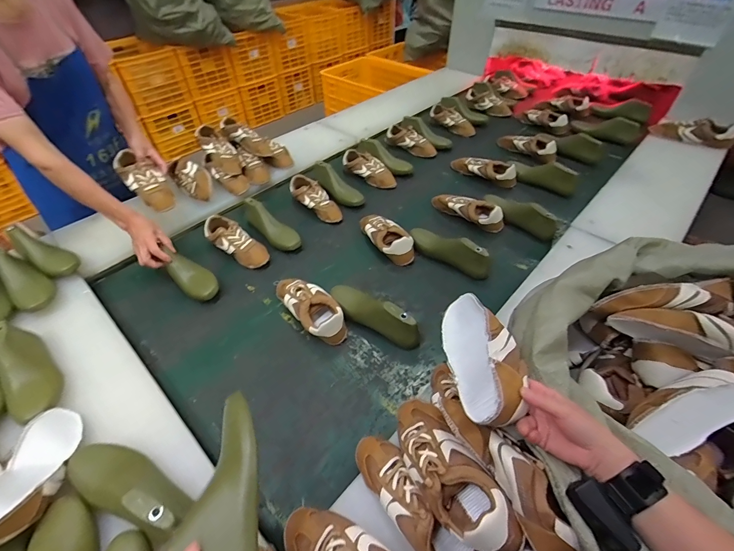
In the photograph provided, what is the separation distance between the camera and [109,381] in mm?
678

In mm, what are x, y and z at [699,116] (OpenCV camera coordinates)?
(1303, -623, 1361)

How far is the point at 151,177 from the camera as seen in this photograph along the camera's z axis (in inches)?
37.54

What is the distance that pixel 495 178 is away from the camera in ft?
3.962

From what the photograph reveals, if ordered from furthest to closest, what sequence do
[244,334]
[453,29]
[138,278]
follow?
[453,29], [138,278], [244,334]

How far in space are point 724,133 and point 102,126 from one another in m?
2.228

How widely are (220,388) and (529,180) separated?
1.166 m

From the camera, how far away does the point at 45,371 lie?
0.685 m

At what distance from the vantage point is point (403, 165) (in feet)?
4.152

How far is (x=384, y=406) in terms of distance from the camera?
675mm

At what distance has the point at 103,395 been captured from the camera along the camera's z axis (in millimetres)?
652

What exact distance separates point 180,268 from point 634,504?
953mm

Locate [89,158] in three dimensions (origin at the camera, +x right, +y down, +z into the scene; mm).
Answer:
(-803, -339, 1004)

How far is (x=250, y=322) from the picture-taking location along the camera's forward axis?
817mm

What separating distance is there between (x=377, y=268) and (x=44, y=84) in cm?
94.4

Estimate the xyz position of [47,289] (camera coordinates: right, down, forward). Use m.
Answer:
(-0.755, 0.033, 0.818)

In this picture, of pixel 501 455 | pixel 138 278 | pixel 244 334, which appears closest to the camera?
pixel 501 455

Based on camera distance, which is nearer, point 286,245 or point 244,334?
point 244,334

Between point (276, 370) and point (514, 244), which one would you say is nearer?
point (276, 370)

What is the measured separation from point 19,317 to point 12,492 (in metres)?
0.451

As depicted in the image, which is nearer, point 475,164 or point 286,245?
point 286,245

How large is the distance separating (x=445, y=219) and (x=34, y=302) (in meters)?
1.094

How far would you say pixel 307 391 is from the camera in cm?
69.0
